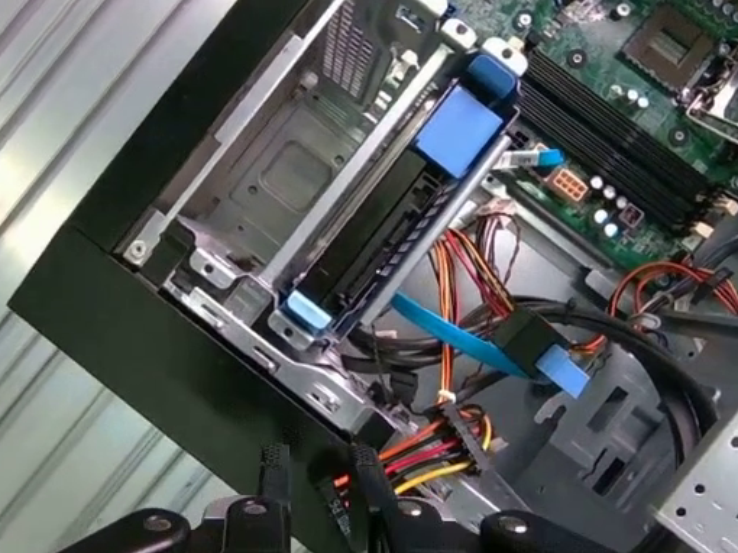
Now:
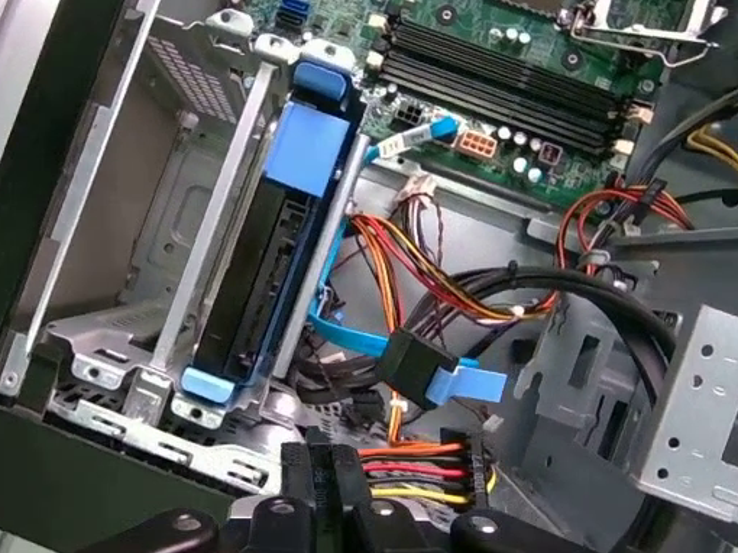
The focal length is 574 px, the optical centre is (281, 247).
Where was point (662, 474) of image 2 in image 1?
[680, 512]
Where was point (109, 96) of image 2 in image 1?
[305, 29]
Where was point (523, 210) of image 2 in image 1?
[587, 259]
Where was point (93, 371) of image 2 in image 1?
[208, 267]
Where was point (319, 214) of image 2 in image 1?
[449, 193]
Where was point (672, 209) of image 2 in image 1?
[731, 298]
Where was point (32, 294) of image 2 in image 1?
[180, 183]
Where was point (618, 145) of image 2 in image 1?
[698, 227]
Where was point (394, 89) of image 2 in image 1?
hidden
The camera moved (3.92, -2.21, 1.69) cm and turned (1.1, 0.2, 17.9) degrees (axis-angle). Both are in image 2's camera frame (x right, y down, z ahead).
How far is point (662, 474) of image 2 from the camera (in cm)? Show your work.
Match in image 1: (680, 512)
Lens distortion: small
With the camera's turn undone = (680, 512) rotated by (-1.1, -0.2, -17.9) degrees = (744, 388)
Disparity in y = 388 - 474 = -86 px
Pixels from centre = 388 - 247 = 141 px
Depth = (focal length * move down - pixels from centre * move ahead) / disparity = (574 * (-2.21) - 141 * 1.69) / (-86) = (-1268.54 - 238.29) / (-86) = -1506.83 / (-86) = 17.5 cm
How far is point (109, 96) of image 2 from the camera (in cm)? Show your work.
Match in image 1: (305, 29)
Lens distortion: small
With the camera's turn undone = (305, 29) rotated by (-1.1, -0.2, -17.9) degrees = (237, 45)
Disparity in x = 237 - 109 = 128 px
Pixels from centre = 237 - 281 = -44 px
Depth = (focal length * move right - pixels from centre * move ahead) / disparity = (574 * 3.92 - (-44) * 1.69) / 128 = (2250.08 - (-74.36)) / 128 = 2324.44 / 128 = 18.2 cm
